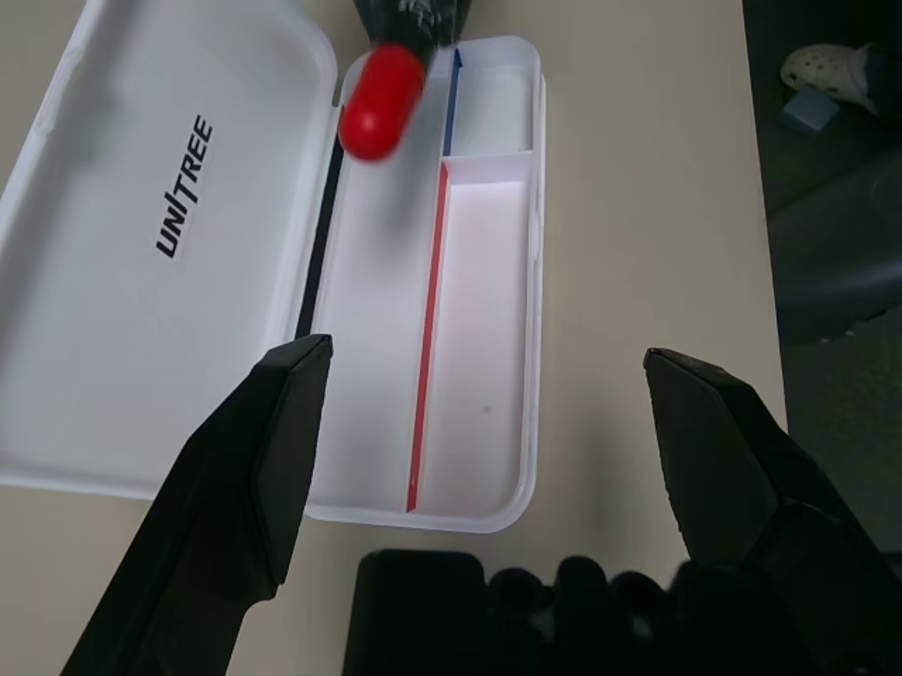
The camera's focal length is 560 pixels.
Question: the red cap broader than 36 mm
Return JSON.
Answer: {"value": false}

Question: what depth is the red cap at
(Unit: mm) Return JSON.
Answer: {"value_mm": 144}

